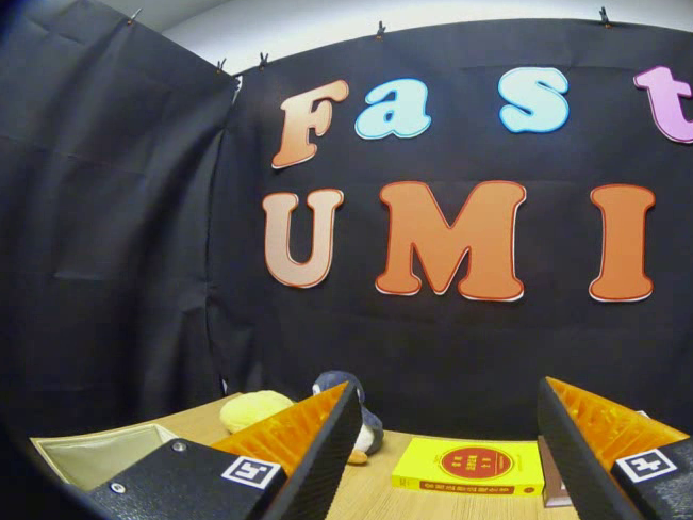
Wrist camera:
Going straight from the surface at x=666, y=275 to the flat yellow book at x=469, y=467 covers 61 centimetres.
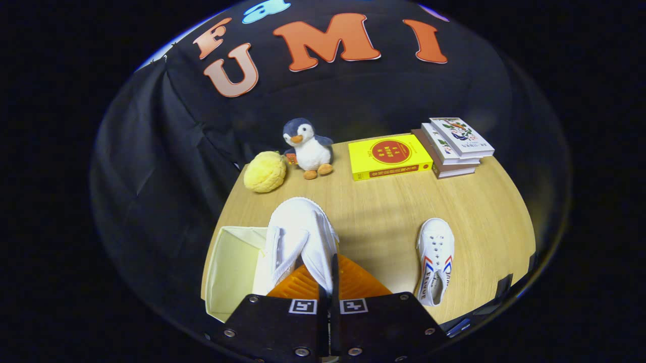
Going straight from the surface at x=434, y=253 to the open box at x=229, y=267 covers 43 centimetres.
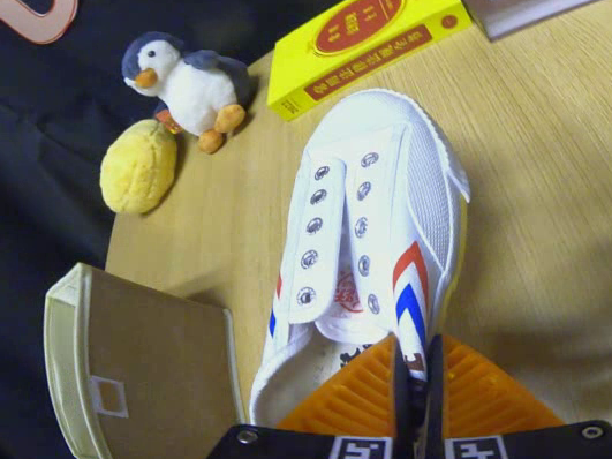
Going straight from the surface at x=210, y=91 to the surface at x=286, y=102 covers 15 centimetres.
